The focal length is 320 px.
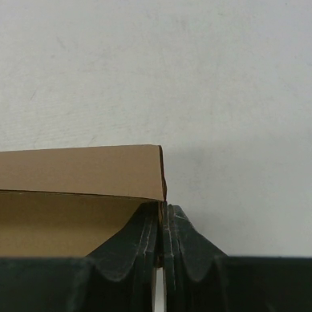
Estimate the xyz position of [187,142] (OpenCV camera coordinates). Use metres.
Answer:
(0.036, -0.016, 0.362)

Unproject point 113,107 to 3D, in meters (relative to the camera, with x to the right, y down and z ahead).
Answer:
(-0.051, -0.057, 0.379)

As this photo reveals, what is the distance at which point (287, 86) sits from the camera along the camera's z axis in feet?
1.28

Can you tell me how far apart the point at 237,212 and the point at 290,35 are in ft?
0.84

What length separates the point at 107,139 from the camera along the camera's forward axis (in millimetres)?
362

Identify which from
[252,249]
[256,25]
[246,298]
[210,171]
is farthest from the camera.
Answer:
[256,25]

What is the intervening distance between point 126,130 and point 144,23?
16.3 centimetres

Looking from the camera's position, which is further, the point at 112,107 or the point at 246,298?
the point at 112,107

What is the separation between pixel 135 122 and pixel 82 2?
0.20 m

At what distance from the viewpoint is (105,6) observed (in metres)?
0.44

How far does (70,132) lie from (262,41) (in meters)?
0.28

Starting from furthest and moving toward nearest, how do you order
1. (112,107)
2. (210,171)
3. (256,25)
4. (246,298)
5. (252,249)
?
(256,25)
(112,107)
(210,171)
(252,249)
(246,298)

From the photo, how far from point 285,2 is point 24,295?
511 millimetres

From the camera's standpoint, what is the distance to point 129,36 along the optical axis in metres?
0.42

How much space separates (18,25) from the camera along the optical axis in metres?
0.43

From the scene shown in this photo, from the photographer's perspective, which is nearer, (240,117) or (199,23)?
(240,117)

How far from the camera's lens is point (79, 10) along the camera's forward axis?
17.24 inches

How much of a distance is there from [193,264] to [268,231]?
0.901ft

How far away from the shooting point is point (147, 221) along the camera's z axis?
11.7cm

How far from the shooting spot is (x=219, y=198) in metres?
0.34

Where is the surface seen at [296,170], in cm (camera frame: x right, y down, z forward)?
(15.6, 1.6, 34.8)

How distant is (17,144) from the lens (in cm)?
36.2
